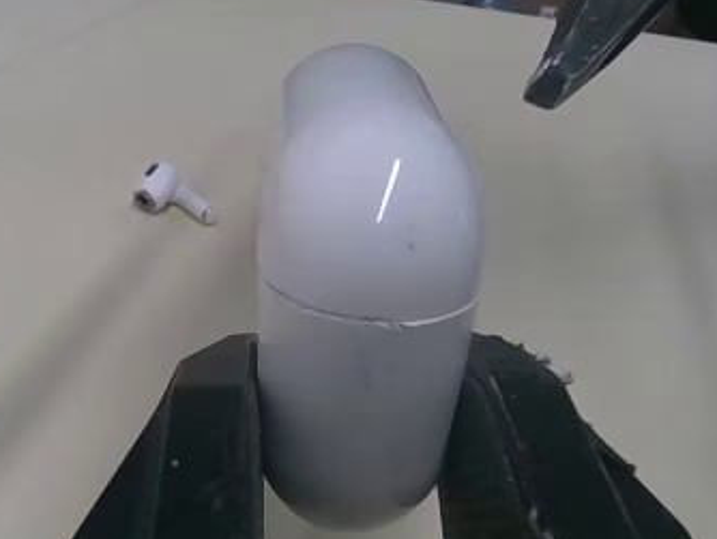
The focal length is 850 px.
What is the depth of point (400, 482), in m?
0.079
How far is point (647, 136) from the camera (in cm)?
35.7
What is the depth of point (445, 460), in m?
0.083
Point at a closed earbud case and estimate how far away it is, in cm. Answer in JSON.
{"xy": [366, 312], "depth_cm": 7.0}
